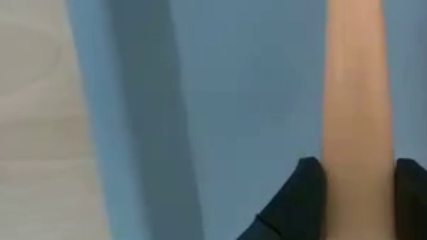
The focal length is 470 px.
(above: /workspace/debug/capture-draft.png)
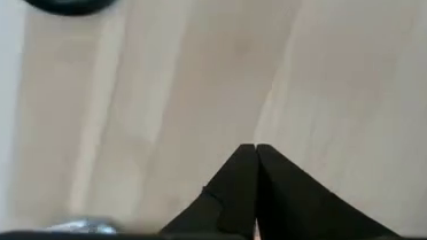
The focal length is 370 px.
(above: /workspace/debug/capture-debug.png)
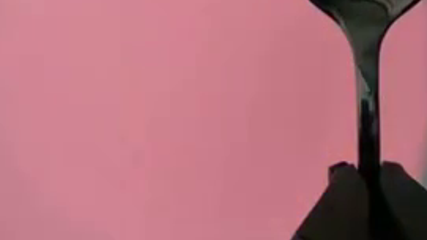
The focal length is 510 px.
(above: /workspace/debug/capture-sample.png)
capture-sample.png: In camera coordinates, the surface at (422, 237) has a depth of 6.8 centimetres.
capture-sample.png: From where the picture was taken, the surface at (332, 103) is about 20.6 centimetres away.
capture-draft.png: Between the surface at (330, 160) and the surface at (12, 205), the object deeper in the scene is the surface at (12, 205).
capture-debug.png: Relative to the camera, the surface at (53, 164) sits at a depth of 22.1 centimetres.
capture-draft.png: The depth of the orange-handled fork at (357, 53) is 9.6 centimetres.
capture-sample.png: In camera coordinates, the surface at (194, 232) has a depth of 23.4 centimetres.
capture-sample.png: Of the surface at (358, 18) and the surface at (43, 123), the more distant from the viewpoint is the surface at (43, 123).
